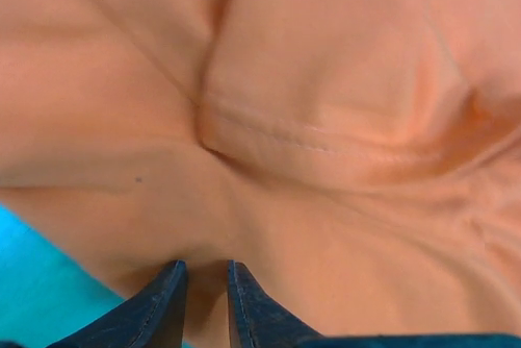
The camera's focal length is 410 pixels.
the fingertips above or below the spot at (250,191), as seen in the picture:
below
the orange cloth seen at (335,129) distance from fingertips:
7 centimeters
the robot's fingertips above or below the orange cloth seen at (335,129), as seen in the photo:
below
